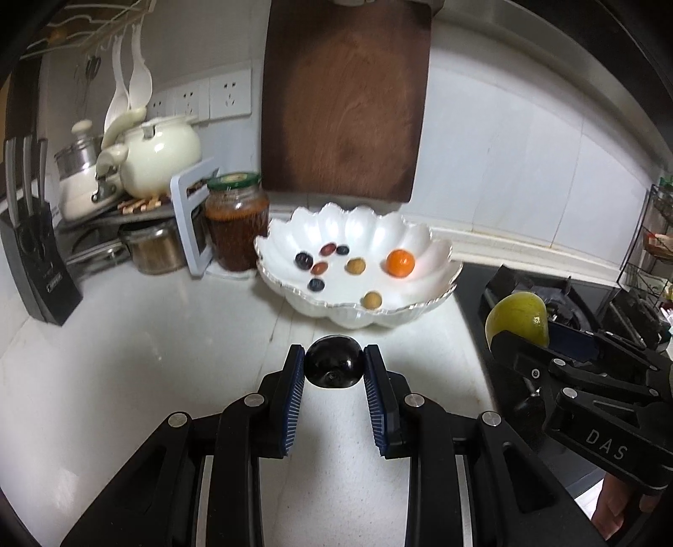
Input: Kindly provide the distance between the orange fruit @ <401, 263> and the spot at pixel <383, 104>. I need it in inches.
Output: It's about 10.3 inches.
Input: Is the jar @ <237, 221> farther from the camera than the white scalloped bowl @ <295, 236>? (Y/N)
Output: N.
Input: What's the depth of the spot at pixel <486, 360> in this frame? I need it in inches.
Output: About 10.7 inches from the camera.
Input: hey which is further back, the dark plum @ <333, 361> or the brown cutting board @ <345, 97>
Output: The brown cutting board is more distant.
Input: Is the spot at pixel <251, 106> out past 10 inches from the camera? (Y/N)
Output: Y.
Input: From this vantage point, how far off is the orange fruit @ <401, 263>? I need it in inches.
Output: 14.9 inches or so.
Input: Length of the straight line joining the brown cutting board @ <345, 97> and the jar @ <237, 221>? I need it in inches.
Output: Roughly 10.3 inches in a straight line.
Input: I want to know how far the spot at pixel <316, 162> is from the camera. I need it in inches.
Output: About 15.8 inches.
